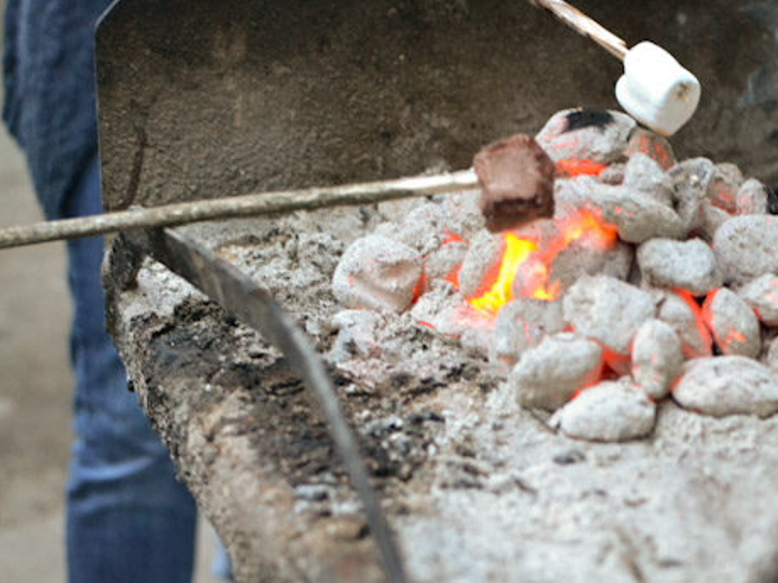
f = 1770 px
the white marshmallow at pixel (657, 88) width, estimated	0.031 m
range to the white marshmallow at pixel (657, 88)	0.753 m
